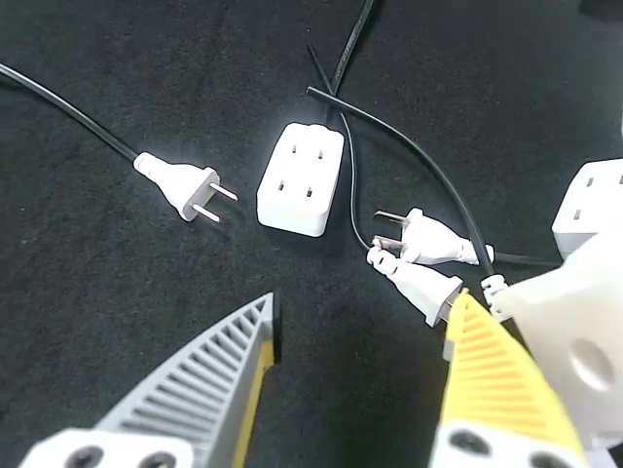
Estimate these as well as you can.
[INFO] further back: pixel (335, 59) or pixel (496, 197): pixel (335, 59)
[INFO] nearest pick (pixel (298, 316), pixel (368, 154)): pixel (298, 316)
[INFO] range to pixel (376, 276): 189 mm
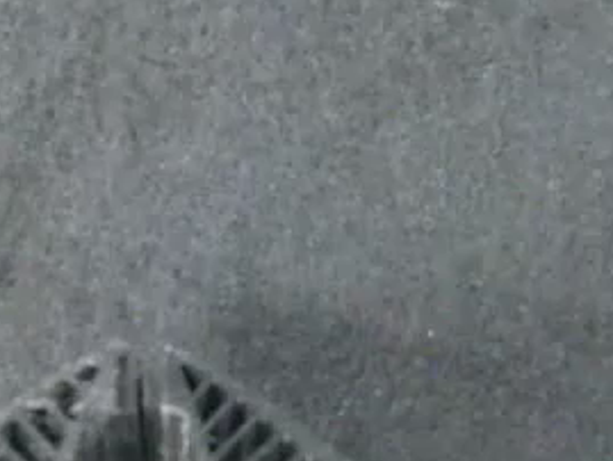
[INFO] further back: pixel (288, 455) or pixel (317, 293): pixel (317, 293)
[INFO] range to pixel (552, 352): 137 mm
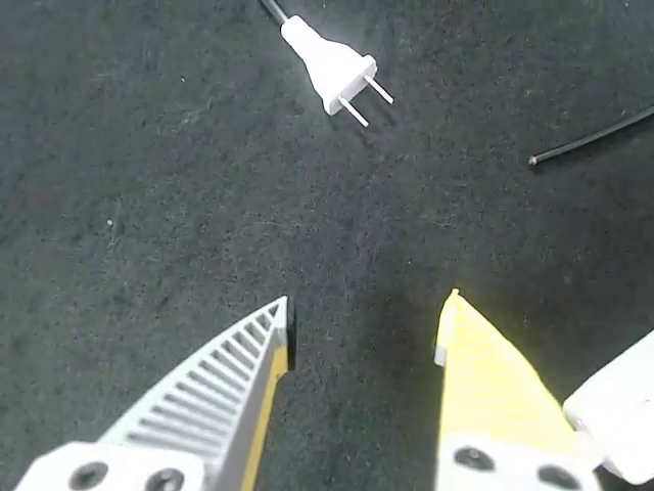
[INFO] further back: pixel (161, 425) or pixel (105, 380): pixel (105, 380)
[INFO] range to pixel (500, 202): 173 mm
